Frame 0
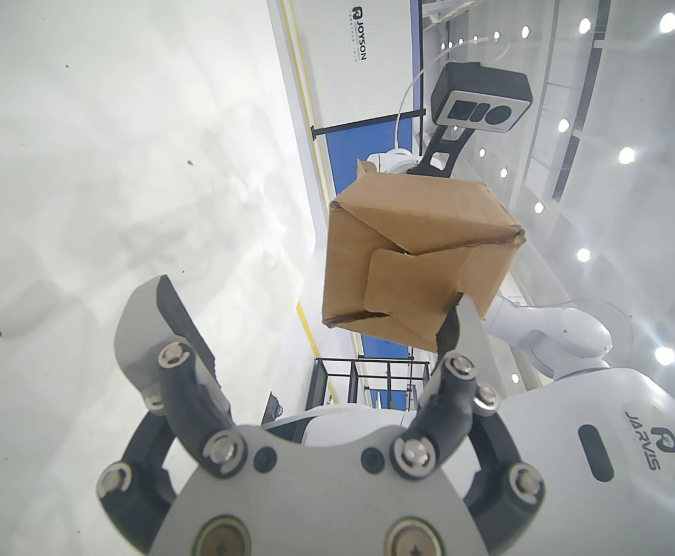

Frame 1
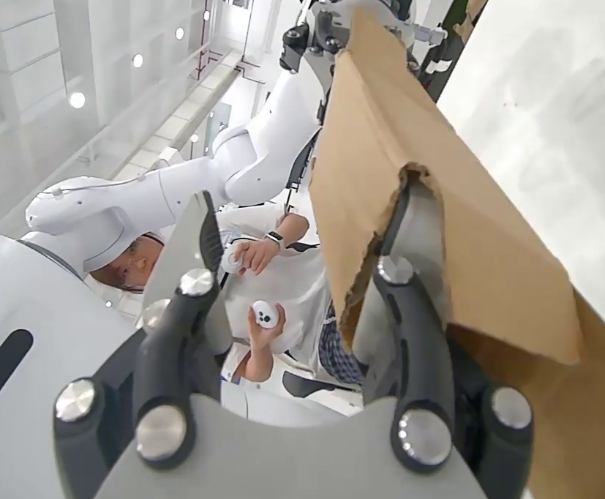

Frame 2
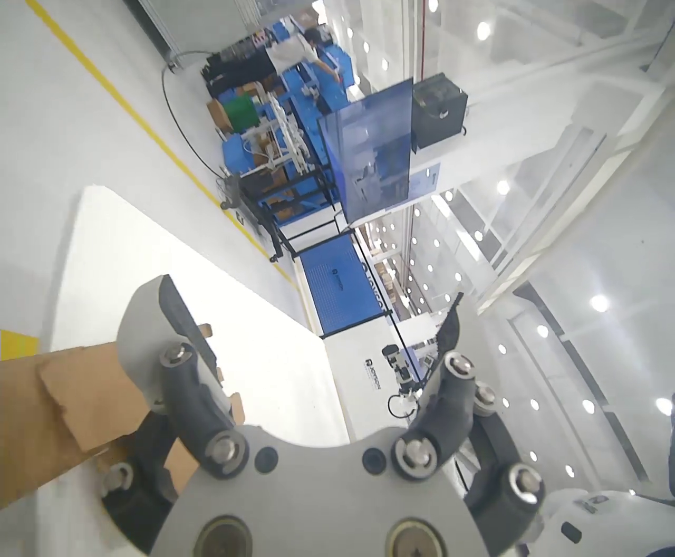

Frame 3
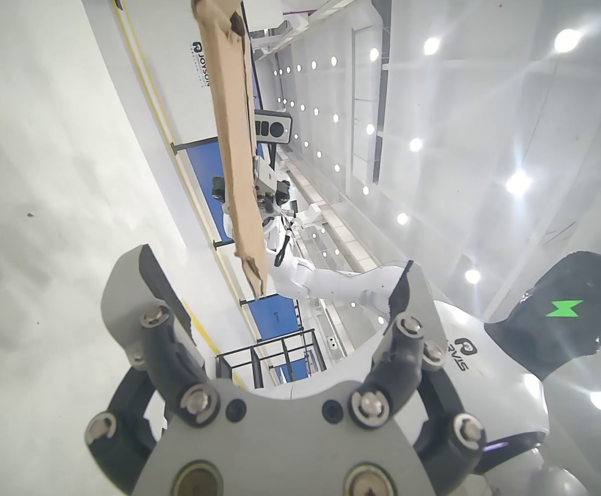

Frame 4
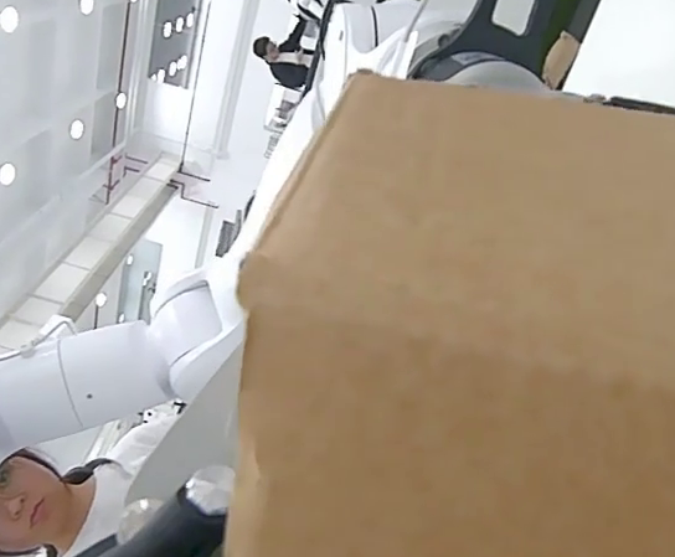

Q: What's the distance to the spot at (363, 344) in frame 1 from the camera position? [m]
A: 0.096 meters.
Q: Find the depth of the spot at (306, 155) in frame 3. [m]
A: 7.275 meters.
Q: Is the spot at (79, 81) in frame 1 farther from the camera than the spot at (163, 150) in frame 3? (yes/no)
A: Yes.
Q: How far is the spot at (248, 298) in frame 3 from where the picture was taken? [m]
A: 4.451 meters.
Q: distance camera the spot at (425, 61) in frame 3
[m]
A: 3.624 meters.
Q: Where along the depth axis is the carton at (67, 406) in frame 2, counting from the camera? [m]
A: 0.156 meters.
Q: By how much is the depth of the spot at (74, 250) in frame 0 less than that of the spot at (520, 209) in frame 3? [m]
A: 2.970 meters.
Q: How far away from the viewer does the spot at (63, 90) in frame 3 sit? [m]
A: 0.261 meters.
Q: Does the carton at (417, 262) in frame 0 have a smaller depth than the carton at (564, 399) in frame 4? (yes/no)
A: No.
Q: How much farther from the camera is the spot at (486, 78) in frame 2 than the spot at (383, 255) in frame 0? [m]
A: 3.154 meters.
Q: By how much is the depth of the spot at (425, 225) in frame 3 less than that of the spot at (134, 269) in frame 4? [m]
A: 1.647 meters.
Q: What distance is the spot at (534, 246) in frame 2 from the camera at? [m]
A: 4.224 meters.
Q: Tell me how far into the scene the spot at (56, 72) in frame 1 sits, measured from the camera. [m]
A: 3.820 meters.
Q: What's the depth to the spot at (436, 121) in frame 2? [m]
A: 3.032 meters.
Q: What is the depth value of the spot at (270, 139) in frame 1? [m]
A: 0.425 meters.
